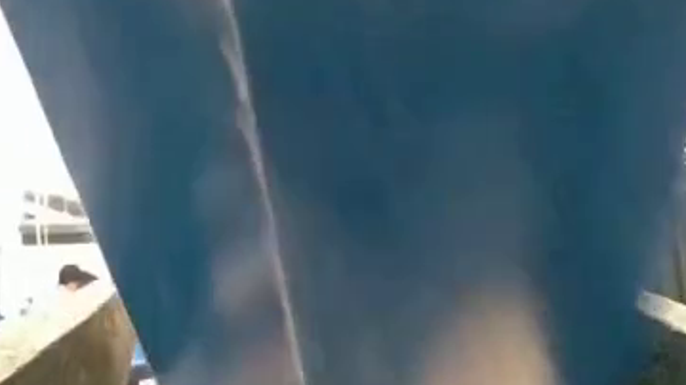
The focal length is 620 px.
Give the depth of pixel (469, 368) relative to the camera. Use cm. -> 8.3 cm.
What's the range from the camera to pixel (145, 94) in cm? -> 6.8 cm.
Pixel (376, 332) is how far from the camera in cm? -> 7.9 cm.
